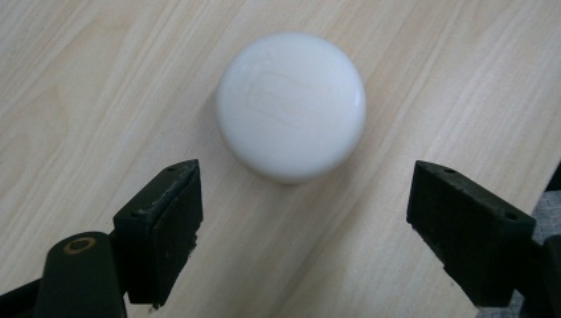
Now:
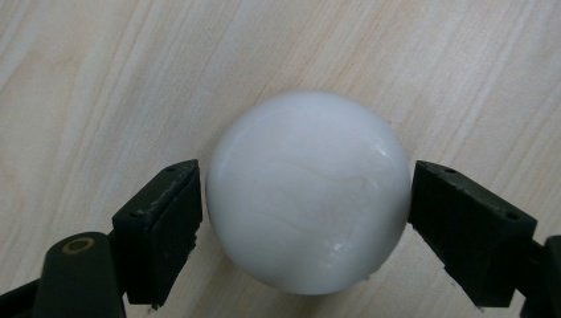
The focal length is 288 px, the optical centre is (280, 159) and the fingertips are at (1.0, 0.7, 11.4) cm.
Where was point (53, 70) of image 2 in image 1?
[108, 33]
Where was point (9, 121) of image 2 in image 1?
[69, 67]
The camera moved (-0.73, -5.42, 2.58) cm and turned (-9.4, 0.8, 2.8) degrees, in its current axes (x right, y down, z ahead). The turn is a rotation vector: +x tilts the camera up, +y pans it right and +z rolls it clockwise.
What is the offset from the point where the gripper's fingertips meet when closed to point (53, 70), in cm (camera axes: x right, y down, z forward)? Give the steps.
Match in image 1: (108, 33)
Lens distortion: small
With the camera's turn undone = (108, 33) rotated by (9.4, -0.8, -2.8) degrees = (79, -20)
Disparity in y = -20 - 70 = -90 px
Pixels from centre = -20 - 159 = -179 px
Depth = (focal length * move down - pixels from centre * move ahead) / disparity = (288 * (-5.42) - (-179) * 2.58) / (-90) = (-1560.96 - (-461.82)) / (-90) = -1099.14 / (-90) = 12.2 cm
Right of the camera = (x - centre x) * depth / focal length = (53 - 280) * 12.2 / 288 = -9.6 cm
Down from the camera = (y - centre y) * depth / focal length = (70 - 159) * 12.2 / 288 = -3.8 cm
Offset = (right, down, depth) - fingertips = (-9.6, -3.8, 12.2) - (1.0, 0.7, 11.4) = (-10.6, -4.5, 0.8) cm
Between the fingers? no
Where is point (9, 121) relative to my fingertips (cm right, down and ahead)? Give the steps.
Match in image 1: (69, 67)
Lens distortion: small
With the camera's turn undone = (69, 67) rotated by (9.4, -0.8, -2.8) degrees = (42, 22)
Disparity in y = 22 - 121 = -99 px
Pixels from centre = 22 - 159 = -137 px
Depth = (focal length * move down - pixels from centre * move ahead) / disparity = (288 * (-5.42) - (-137) * 2.58) / (-99) = (-1560.96 - (-353.46)) / (-99) = -1207.5 / (-99) = 12.2 cm
Right of the camera = (x - centre x) * depth / focal length = (9 - 280) * 12.2 / 288 = -11.5 cm
Down from the camera = (y - centre y) * depth / focal length = (121 - 159) * 12.2 / 288 = -1.6 cm
Offset = (right, down, depth) - fingertips = (-11.5, -1.6, 12.2) - (1.0, 0.7, 11.4) = (-12.5, -2.3, 0.8) cm
Between the fingers? no
